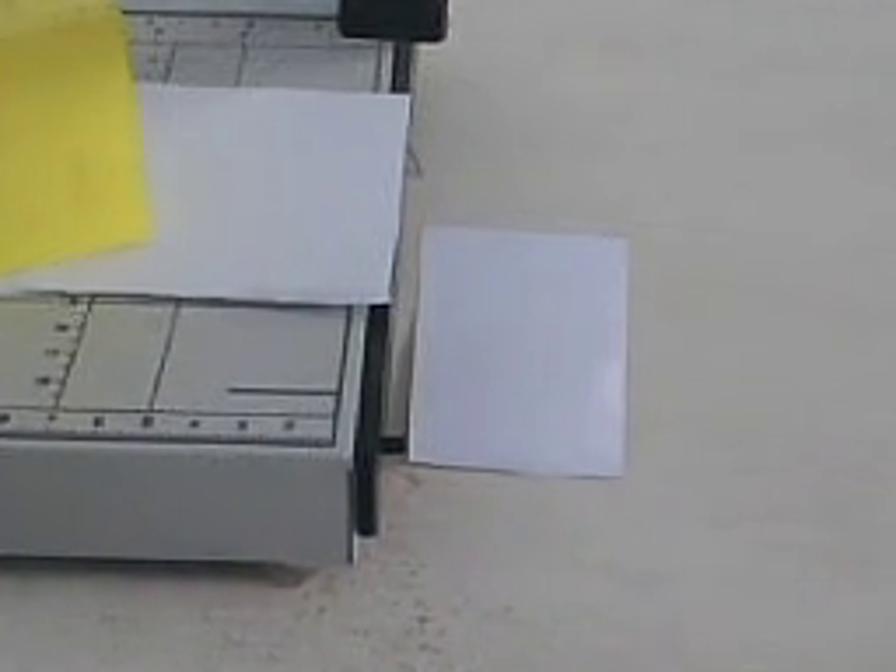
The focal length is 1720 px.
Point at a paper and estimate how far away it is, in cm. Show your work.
Location: (523, 313)
Edge pixels: (418, 347), (624, 358)
Span in the image = sqrt((624 - 418)^2 + (358 - 347)^2) = 206 px
Physical span: about 5.4 cm
Depth = focal length * physical span / span in the image = 1720 * 5.4 / 206 = 45.1 cm
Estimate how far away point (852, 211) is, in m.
0.503
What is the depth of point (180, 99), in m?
0.479
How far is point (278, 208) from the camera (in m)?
0.432
